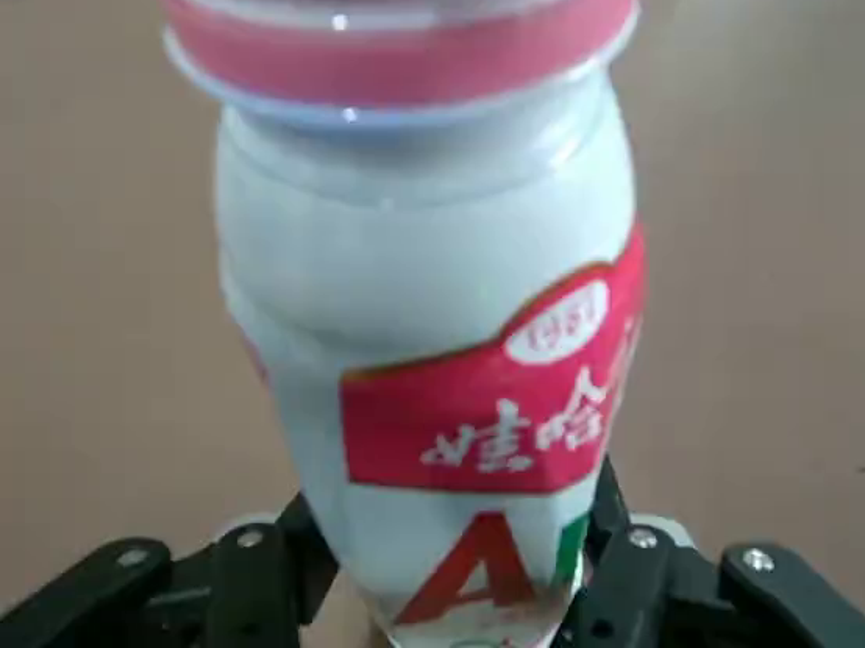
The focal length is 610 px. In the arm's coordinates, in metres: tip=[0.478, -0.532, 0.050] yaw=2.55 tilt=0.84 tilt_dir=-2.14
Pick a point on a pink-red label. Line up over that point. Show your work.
Pink-red label: pixel (500, 398)
Spot straight below the gripper: (482, 542)
Offset right in the picture ≈ 0.012 m
Offset up in the picture ≈ -0.032 m (measured in the arm's xy plane; from this camera angle, the point appears above the landing spot)
Picture right, in the arm's axes = (cos(yaw), sin(yaw)) = (cos(2.55), sin(2.55)) = (-0.830, 0.558)
Picture up, in the arm's axes = (-sin(yaw), cos(yaw)) = (-0.558, -0.830)
Move = offset right × picture right + offset up × picture up = 0.012 × (-0.830, 0.558) + (-0.032) × (-0.558, -0.830) = (0.008, 0.033) m
Target = tip + move = (0.478, -0.532) + (0.008, 0.033) = (0.486, -0.499) m
Length of the move = √(0.008² + 0.033²) = 0.034 m
Lined up before the move (within 0.02 m)? 0.034 ≥ 0.02, so no
